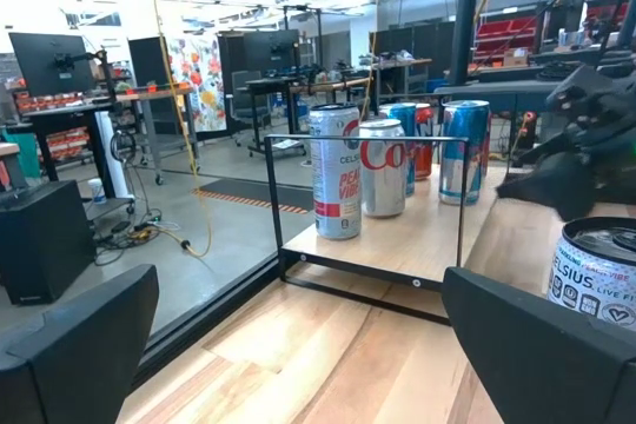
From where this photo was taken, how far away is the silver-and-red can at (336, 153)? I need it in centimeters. 43.3 cm.
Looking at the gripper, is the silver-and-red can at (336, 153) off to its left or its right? Right.
